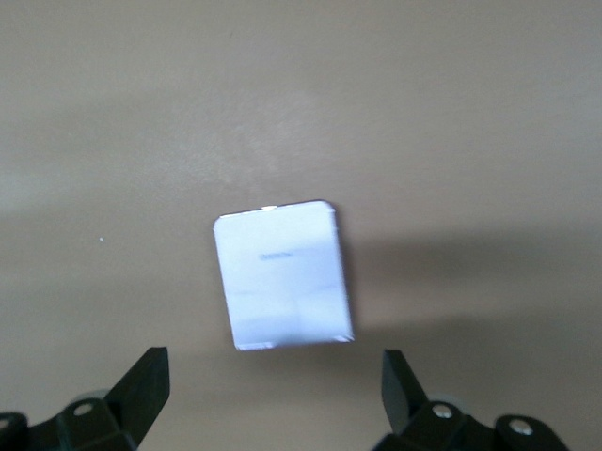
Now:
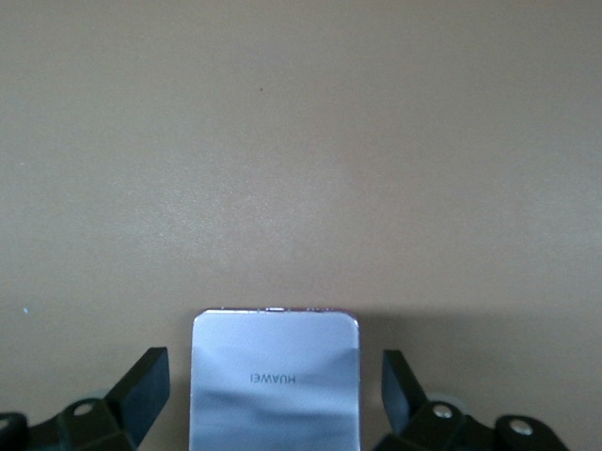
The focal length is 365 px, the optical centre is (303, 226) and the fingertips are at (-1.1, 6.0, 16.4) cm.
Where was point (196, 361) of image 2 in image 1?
[221, 253]
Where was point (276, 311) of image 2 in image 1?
[270, 208]
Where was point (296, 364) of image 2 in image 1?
[290, 243]
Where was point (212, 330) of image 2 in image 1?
[227, 229]
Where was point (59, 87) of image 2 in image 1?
[79, 68]
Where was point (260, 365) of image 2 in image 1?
[264, 248]
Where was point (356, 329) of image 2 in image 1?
[330, 212]
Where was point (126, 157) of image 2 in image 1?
[141, 113]
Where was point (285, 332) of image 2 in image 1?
[279, 222]
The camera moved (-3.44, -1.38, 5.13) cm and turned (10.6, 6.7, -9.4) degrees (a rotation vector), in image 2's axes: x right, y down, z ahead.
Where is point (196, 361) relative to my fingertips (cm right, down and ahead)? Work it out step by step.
Same point in image 1: (221, 253)
Lens distortion: small
Corrected for the turn = (221, 253) rotated by (-10.6, -6.7, 9.4) degrees = (162, 306)
Parallax in y = 306 - 361 = -55 px
Pixels from centre = 306 - 226 = 80 px
Depth = (focal length × move down - pixels from centre × move ahead) / parallax = (365 × (-1.38) - 80 × 5.13) / (-55) = (-503.7 - 410.4) / (-55) = -914.1 / (-55) = 16.6 cm
Right of the camera = (x - centre x) × depth / focal length = (196 - 303) × 16.6 / 365 = -4.9 cm
Down from the camera = (y - centre y) × depth / focal length = (361 - 226) × 16.6 / 365 = 6.1 cm
From the fingertips = (right, down, depth) - fingertips = (-4.9, 6.1, 16.6) - (-1.1, 6.0, 16.4) = (-3.8, 0.1, 0.2) cm
Between the fingers? maybe
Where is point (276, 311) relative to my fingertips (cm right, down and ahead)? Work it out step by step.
Same point in image 1: (270, 208)
Lens distortion: small
Corrected for the turn = (270, 208) rotated by (-10.6, -6.7, 9.4) degrees = (224, 267)
Parallax in x = 224 - 276 = -52 px
Pixels from centre = 224 - 303 = -79 px
Depth = (focal length × move right - pixels from centre × move ahead) / parallax = (365 × (-3.44) - (-79) × 5.13) / (-52) = (-1255.6 - (-405.27)) / (-52) = -850.33 / (-52) = 16.4 cm
Right of the camera = (x - centre x) × depth / focal length = (276 - 303) × 16.4 / 365 = -1.2 cm
Down from the camera = (y - centre y) × depth / focal length = (311 - 226) × 16.4 / 365 = 3.8 cm
From the fingertips = (right, down, depth) - fingertips = (-1.2, 3.8, 16.4) - (-1.1, 6.0, 16.4) = (-0.1, -2.2, 0.0) cm
Between the fingers? no
